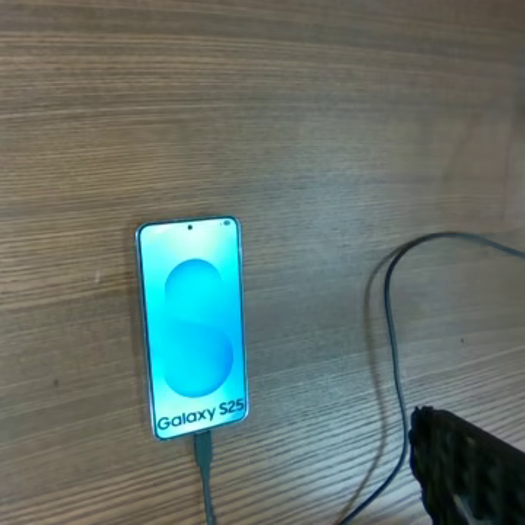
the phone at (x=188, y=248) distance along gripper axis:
8.2 inches.
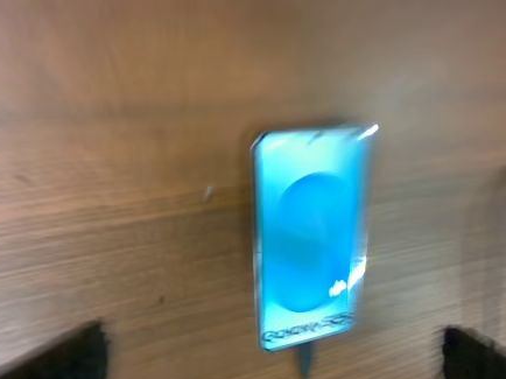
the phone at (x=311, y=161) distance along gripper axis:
5.4 inches.
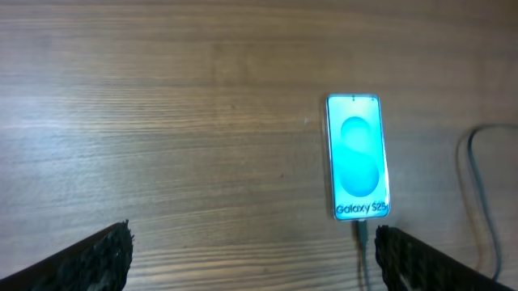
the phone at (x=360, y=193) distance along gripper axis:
7.0 inches.
